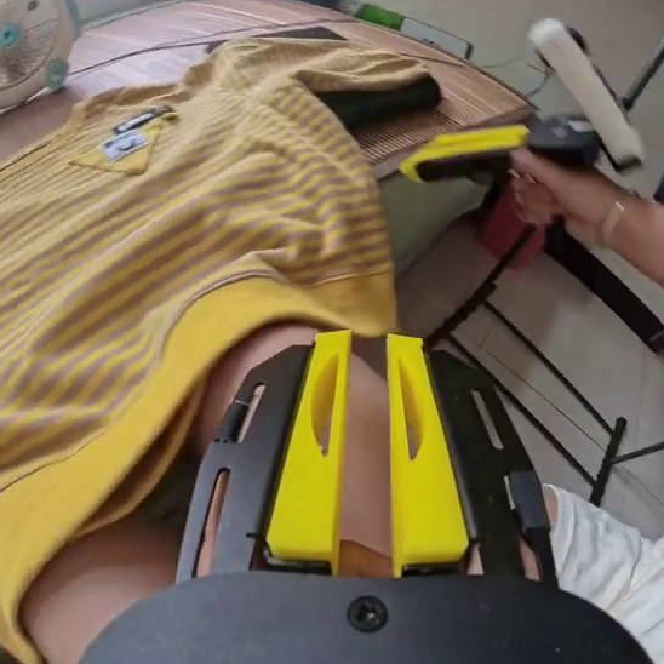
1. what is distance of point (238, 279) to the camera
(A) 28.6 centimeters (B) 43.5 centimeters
A
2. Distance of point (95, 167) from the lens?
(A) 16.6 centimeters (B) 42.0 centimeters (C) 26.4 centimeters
B
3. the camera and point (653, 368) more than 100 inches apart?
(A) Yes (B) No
B
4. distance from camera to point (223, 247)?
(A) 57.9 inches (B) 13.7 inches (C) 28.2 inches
B
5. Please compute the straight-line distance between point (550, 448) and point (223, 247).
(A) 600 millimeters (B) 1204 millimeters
B
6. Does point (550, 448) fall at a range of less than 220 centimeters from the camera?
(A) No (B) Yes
B
